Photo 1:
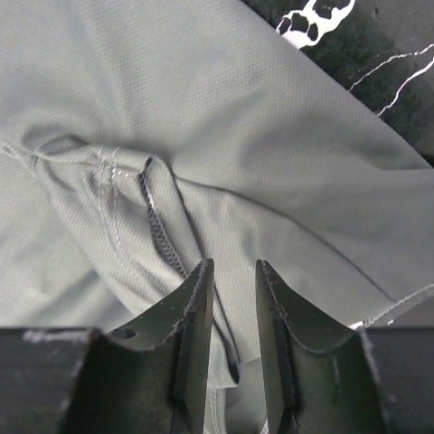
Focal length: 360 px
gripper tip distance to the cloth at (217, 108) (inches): 2.8
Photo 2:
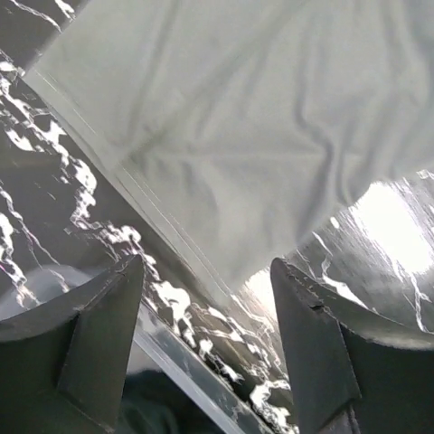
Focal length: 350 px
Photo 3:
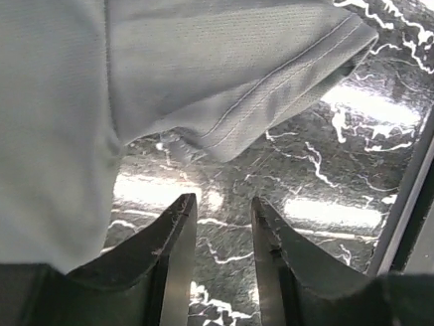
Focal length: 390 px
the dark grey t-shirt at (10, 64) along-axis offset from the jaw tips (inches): 1.8
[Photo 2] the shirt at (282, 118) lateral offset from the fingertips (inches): 2.5 right
